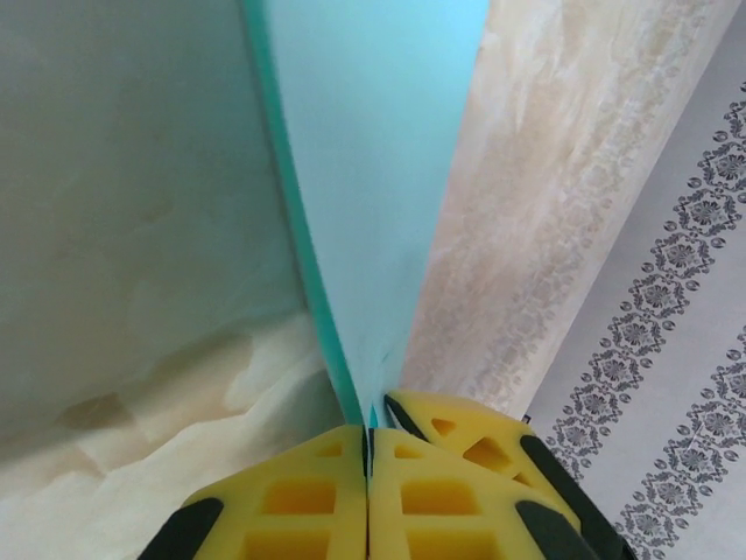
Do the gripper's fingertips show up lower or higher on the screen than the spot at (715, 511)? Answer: higher
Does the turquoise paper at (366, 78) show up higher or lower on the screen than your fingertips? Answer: higher
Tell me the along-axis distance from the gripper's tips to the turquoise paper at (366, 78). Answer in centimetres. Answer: 3 centimetres
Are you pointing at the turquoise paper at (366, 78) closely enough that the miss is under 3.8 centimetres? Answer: nope
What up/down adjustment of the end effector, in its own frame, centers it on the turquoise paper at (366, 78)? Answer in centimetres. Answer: up by 7 centimetres
